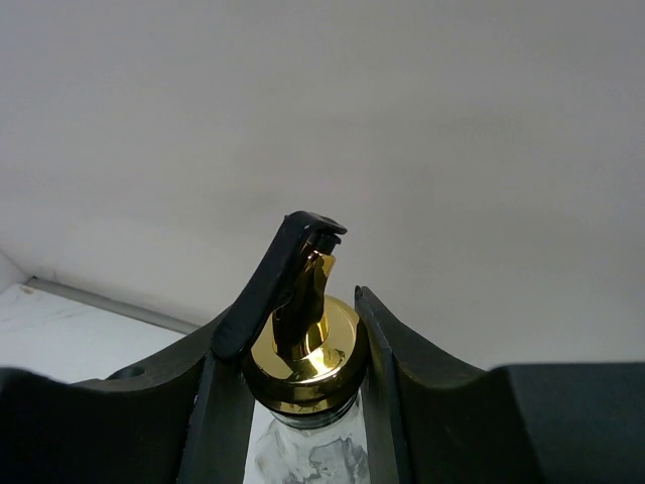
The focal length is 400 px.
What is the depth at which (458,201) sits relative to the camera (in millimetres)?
317

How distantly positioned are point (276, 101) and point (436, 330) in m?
0.293

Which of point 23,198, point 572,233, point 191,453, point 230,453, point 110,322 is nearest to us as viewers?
point 191,453

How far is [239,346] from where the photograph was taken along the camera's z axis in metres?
0.096

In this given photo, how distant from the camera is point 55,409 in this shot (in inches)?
1.50

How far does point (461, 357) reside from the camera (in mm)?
461

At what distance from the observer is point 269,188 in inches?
15.14

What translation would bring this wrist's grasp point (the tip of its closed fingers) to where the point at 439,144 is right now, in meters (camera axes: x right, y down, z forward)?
(0.090, -0.092, 0.141)

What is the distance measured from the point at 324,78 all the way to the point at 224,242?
250mm

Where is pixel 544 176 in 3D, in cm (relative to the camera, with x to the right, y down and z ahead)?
(15.5, -4.8, 27.8)

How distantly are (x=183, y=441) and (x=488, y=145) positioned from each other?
0.897 ft

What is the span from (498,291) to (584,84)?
0.196 meters

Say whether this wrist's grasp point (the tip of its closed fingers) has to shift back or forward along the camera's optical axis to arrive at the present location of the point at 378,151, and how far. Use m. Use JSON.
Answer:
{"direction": "forward", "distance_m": 0.164}

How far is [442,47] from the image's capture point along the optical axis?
246mm

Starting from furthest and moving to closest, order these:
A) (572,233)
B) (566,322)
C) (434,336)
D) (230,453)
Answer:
(434,336)
(566,322)
(572,233)
(230,453)

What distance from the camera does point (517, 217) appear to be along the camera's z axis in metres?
0.308

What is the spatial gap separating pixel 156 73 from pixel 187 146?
71 millimetres

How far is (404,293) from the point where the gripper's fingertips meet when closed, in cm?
28.6

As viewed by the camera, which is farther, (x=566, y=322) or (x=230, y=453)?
(x=566, y=322)

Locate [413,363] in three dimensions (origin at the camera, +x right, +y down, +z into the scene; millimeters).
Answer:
(18, 23, 78)

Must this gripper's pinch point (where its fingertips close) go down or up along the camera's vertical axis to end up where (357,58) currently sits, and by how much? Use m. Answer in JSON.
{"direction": "up", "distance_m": 0.146}

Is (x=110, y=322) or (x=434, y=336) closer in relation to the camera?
(x=434, y=336)

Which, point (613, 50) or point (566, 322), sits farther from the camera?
point (566, 322)

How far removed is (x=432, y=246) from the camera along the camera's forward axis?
360mm

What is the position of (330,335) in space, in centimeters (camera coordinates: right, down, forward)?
(0.1, 2.4, 10.6)

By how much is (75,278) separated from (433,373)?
820 millimetres

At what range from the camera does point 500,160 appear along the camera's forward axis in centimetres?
28.2
